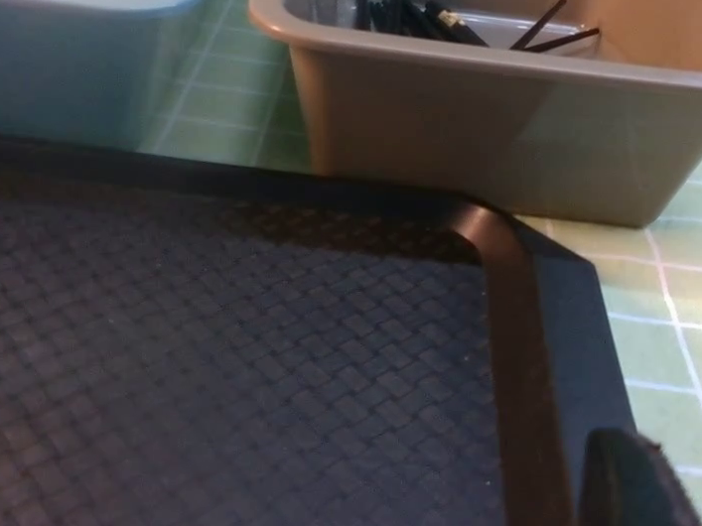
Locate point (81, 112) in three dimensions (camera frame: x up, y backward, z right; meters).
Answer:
(0.068, -0.415, -0.122)

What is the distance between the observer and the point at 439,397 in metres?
0.326

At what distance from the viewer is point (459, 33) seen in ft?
1.889

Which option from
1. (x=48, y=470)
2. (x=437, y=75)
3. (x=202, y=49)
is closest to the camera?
(x=48, y=470)

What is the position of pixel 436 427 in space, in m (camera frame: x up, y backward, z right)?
(-0.058, -0.315, 0.030)

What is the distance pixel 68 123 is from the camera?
0.420 m

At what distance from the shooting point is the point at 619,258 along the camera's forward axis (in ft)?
1.335

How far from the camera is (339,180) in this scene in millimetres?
413

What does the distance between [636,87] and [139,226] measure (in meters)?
0.215

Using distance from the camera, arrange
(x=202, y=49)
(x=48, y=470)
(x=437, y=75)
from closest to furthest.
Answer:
(x=48, y=470) < (x=437, y=75) < (x=202, y=49)

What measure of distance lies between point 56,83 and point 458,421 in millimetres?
230

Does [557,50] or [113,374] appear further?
[557,50]

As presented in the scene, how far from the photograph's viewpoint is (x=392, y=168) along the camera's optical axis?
1.346 feet

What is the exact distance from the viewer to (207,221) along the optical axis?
400mm

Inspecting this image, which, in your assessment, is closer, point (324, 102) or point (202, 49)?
point (324, 102)

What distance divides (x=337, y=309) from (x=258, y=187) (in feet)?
0.276

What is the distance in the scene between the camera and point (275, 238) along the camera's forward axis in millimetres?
393

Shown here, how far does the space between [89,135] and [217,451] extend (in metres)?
0.194

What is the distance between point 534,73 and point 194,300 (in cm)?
16.1

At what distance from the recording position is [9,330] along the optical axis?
0.336 meters

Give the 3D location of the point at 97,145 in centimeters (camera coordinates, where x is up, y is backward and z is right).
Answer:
(5.6, -43.2, -12.0)

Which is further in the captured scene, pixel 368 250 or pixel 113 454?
pixel 368 250

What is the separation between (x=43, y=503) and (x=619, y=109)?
0.260 meters
